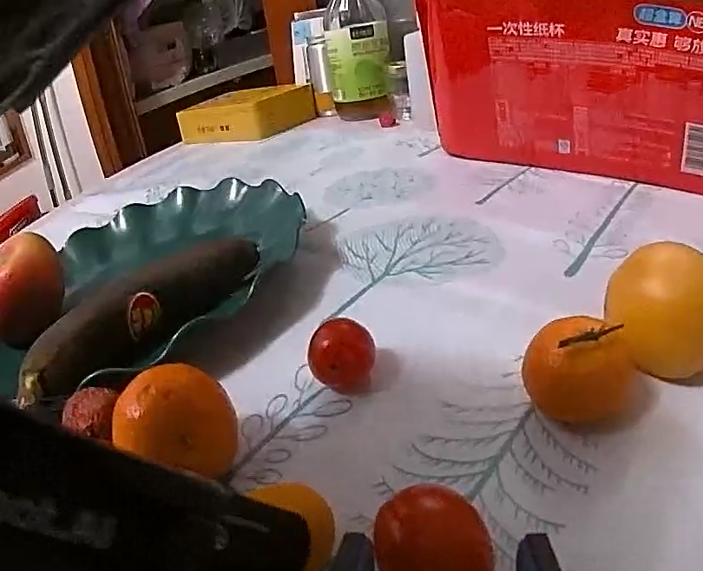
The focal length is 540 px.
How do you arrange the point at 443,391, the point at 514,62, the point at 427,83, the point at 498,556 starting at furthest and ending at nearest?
the point at 427,83
the point at 514,62
the point at 443,391
the point at 498,556

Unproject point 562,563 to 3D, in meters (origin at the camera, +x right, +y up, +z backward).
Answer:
(0.059, -0.078, -0.127)

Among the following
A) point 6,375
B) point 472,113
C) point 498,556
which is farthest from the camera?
point 472,113

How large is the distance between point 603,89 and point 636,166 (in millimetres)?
65

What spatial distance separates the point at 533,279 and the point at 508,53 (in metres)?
0.194

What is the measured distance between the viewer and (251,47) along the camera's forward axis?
1.681m

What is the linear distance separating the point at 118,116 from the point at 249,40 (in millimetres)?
601

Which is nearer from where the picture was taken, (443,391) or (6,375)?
(443,391)

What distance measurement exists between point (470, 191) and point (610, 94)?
12.4 cm

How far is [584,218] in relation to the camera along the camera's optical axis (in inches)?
12.30

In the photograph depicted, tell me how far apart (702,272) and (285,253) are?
19.9cm

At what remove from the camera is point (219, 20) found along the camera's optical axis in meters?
1.591

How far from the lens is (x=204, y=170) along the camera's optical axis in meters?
0.557

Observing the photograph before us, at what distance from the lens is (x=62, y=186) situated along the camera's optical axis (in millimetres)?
1494

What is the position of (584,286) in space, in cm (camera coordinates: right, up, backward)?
(11.4, 0.3, -24.6)

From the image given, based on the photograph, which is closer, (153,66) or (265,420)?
(265,420)

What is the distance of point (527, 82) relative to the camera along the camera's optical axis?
35.7 cm

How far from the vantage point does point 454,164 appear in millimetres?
427

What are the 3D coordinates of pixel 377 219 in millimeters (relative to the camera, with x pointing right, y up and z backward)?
(16, 43, -349)

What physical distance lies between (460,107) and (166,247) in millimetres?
246

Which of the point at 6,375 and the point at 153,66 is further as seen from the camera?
the point at 153,66

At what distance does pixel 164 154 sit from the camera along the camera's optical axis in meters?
0.702

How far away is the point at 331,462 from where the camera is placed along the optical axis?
180 millimetres
